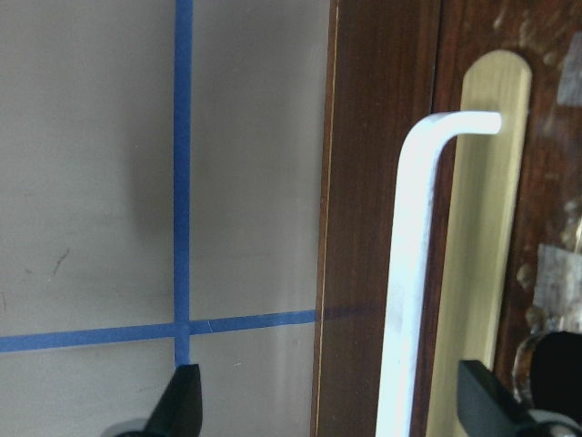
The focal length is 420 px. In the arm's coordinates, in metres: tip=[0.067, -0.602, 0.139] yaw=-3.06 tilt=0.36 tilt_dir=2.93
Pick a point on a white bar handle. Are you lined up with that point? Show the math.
White bar handle: pixel (410, 272)
Where the gripper would land: (243, 265)
Offset right in the picture: about 0.026 m
Offset up in the picture: about 0.041 m
Picture right, in the arm's axes = (cos(yaw), sin(yaw)) = (cos(-3.06), sin(-3.06)) = (-0.997, -0.082)
Picture up, in the arm's axes = (-sin(yaw), cos(yaw)) = (0.082, -0.997)
Move = offset right * picture right + offset up * picture up = 0.026 * (-0.997, -0.082) + 0.041 * (0.082, -0.997) = (-0.023, -0.043) m
New position = tip + move = (0.067, -0.602) + (-0.023, -0.043) = (0.044, -0.645) m
Distance to move = sqrt((-0.023)^2 + (-0.043)^2) = 0.049 m
Lined up (within 0.02 m)? 0.049 >= 0.02, so no
